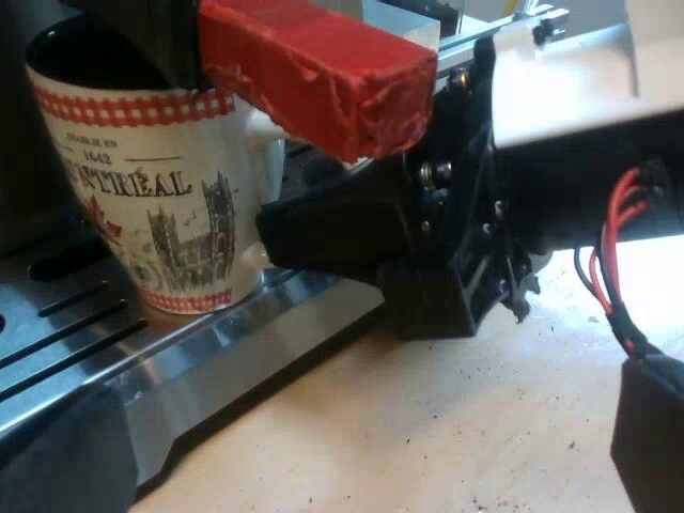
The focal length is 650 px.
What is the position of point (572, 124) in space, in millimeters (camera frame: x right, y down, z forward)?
(55, -37, 162)

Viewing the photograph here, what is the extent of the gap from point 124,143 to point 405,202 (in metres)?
0.086

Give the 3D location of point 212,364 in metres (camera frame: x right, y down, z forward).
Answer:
(-0.053, 0.035, 0.248)

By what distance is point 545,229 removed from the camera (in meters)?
0.175

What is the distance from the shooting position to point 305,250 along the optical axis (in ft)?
0.718

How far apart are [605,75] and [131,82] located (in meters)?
0.130

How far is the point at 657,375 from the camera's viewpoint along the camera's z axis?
0.345 ft

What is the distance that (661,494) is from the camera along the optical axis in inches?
4.09

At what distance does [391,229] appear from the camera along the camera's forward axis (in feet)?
0.621

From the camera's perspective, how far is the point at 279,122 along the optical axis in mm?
121

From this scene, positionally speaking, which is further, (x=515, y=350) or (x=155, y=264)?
(x=515, y=350)

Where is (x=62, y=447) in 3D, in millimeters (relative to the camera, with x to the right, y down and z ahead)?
(-43, 26, 96)

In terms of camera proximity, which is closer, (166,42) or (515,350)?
(166,42)

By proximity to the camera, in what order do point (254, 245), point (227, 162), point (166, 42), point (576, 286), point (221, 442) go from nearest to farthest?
point (166, 42), point (227, 162), point (254, 245), point (221, 442), point (576, 286)

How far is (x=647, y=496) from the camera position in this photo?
0.109 m

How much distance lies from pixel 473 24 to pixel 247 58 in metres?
0.547

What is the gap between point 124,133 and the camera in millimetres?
193

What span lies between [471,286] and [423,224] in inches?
1.81

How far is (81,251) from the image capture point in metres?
0.291

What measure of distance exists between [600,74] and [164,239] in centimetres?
14.5

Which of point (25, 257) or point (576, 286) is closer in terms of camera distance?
point (25, 257)

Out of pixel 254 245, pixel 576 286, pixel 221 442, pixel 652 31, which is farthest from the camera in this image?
pixel 576 286

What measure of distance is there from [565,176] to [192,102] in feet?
0.355
